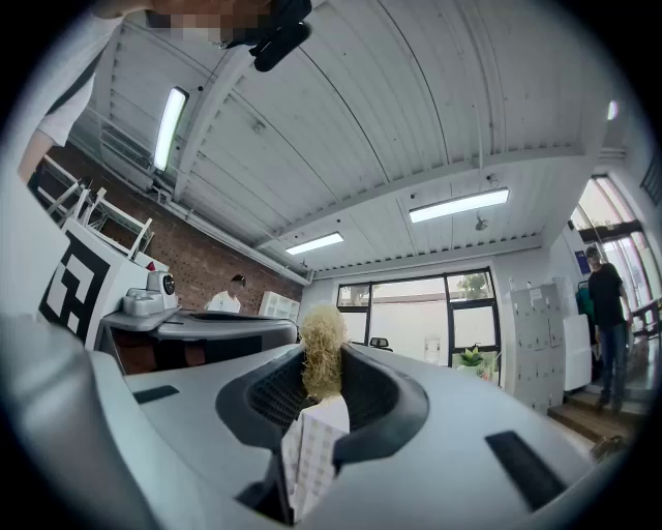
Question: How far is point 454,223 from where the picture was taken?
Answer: 202 centimeters.

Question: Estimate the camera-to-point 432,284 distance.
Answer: 298 centimeters.

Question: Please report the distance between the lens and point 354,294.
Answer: 395 centimeters.

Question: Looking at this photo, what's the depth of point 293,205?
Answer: 230 centimeters.

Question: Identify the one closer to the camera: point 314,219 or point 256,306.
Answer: Point 314,219.

